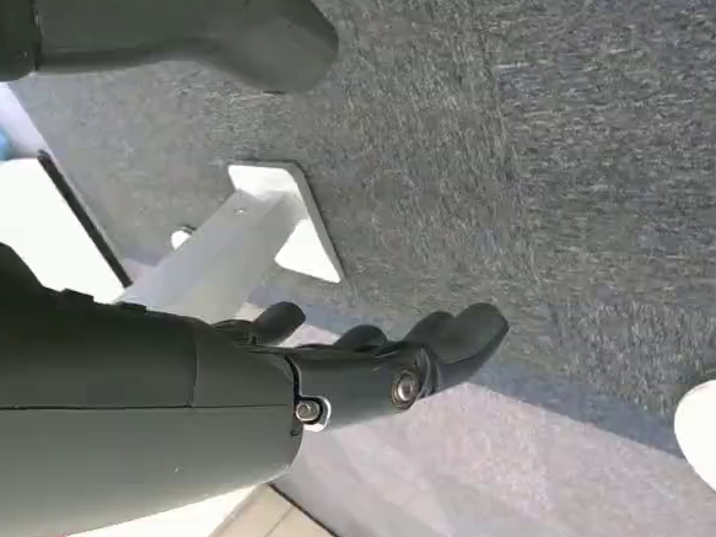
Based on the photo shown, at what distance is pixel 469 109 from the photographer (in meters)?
0.737

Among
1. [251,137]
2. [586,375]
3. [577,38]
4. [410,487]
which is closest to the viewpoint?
[577,38]

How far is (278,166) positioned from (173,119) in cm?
41.9

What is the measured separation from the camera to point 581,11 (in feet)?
1.865

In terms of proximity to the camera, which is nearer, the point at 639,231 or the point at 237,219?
the point at 639,231

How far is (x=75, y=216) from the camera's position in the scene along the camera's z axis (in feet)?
7.968

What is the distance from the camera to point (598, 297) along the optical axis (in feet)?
2.555

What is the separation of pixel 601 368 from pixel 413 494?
3.557ft

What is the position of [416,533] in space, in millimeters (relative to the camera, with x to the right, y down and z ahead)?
(221, 996, 1985)

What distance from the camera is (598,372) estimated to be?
0.867 metres

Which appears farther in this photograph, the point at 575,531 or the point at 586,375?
the point at 575,531

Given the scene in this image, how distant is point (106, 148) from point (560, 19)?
5.255 feet

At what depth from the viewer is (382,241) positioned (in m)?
1.048

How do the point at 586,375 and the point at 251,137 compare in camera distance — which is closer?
the point at 586,375

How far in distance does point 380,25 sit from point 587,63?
299 millimetres

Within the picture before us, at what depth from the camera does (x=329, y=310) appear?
136.8 cm

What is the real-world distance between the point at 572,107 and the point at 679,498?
713mm

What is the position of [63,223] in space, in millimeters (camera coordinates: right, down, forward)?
(-1347, -208, 2403)

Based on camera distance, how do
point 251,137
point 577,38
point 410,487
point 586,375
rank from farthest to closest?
point 410,487 > point 251,137 > point 586,375 > point 577,38

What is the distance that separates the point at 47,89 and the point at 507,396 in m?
1.787

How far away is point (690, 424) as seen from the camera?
0.753 meters

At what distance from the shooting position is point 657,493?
0.945 m

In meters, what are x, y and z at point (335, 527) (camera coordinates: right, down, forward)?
(-0.117, 1.366, 2.785)
